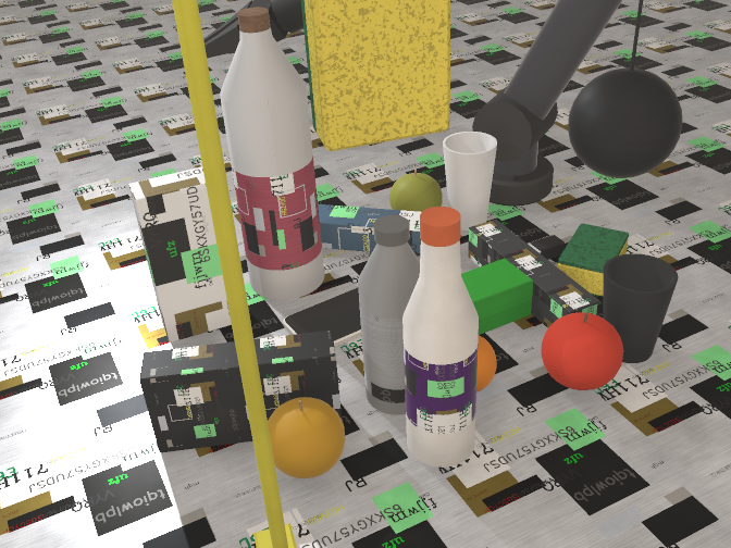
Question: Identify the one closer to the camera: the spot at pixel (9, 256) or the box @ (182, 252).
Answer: the box @ (182, 252)

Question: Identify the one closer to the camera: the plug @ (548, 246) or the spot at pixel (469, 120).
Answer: the plug @ (548, 246)

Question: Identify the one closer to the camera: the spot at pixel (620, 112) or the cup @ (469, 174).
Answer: the spot at pixel (620, 112)

